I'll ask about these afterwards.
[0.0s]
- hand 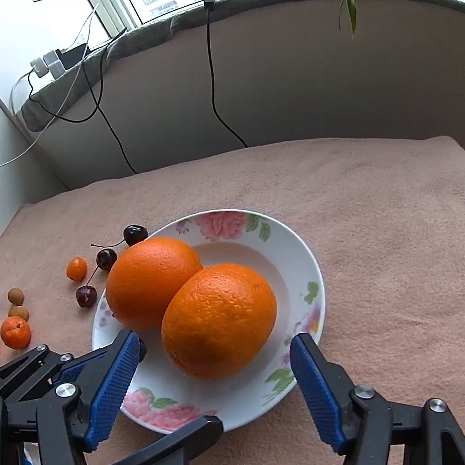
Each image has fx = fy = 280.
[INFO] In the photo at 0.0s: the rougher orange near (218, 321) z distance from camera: 131 mm
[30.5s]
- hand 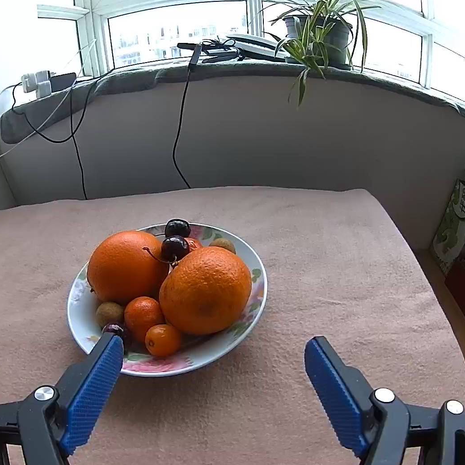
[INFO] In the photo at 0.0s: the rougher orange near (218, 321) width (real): 67 mm
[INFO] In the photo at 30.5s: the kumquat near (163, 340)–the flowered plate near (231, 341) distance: 48 mm
